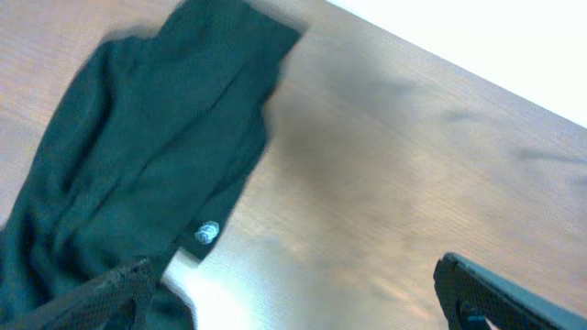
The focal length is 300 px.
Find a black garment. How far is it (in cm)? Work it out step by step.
Location: (138, 184)
Endpoints: (49, 124), (228, 217)
Apparent span = √((228 − 49)² + (217 − 124)²) = 202 px
Actual span ≈ 20.6 cm
Depth = focal length × actual span ÷ apparent span = 300 × 20.6 ÷ 202 = 30.6 cm
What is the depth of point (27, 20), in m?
0.364
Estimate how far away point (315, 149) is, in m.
0.374
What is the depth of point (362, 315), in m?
0.333
